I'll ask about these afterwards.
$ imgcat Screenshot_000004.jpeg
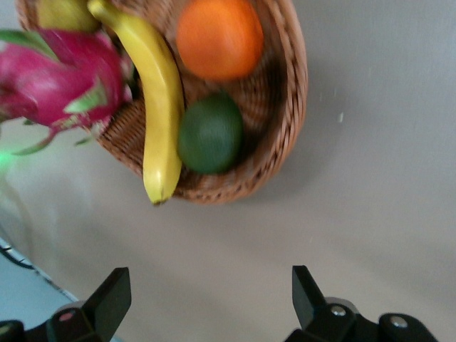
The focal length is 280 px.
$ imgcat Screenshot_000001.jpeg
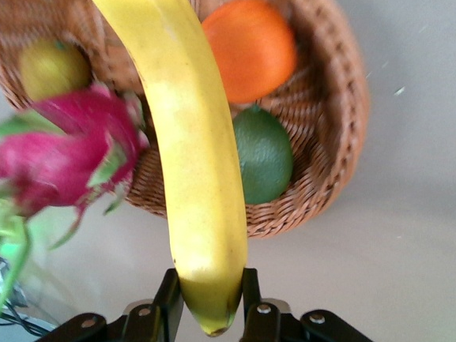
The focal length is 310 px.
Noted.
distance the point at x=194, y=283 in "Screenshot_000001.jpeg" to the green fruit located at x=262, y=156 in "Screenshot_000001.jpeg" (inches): 5
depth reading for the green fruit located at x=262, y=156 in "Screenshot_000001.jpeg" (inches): 9
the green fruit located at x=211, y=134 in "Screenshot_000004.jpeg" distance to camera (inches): 10
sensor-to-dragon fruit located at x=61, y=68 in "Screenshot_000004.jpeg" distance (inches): 10
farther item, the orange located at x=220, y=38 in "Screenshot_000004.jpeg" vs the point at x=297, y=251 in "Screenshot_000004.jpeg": point at x=297, y=251 in "Screenshot_000004.jpeg"
